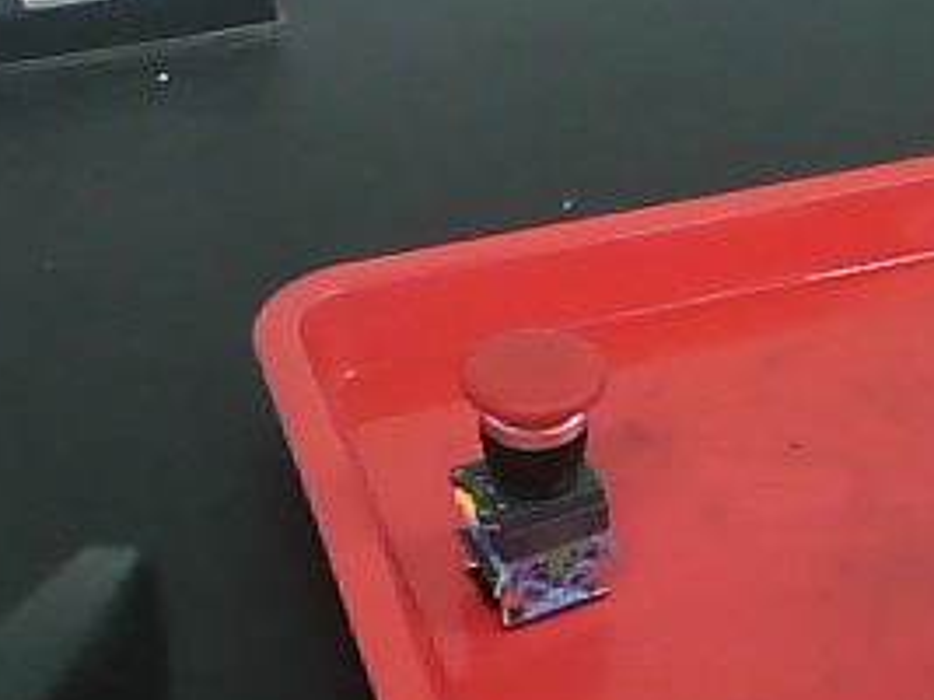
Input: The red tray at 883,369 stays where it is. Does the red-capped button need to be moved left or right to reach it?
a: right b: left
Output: a
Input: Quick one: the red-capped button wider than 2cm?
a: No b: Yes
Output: b
